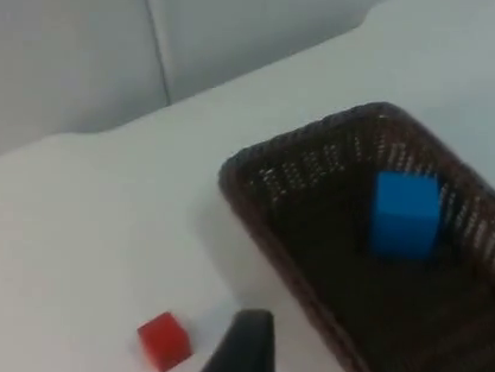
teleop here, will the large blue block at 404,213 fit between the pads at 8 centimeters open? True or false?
True
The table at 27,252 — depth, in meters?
0.652 meters
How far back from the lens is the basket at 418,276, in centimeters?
60.3 centimeters
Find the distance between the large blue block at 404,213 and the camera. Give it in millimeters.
582 millimeters
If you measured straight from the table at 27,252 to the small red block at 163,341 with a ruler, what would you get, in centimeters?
18.3 centimeters
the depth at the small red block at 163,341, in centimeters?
54.5 centimeters
